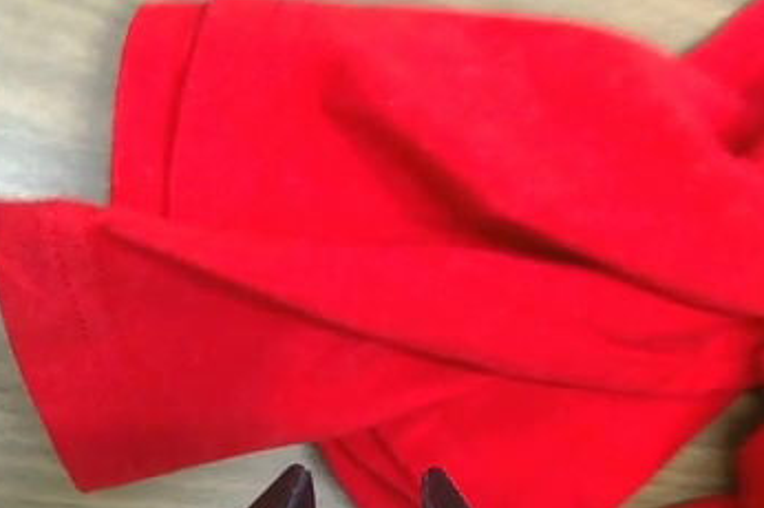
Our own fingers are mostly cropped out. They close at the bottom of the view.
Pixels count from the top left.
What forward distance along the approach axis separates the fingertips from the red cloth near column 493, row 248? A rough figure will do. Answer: 3 inches.
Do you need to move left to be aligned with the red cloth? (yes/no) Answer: No.
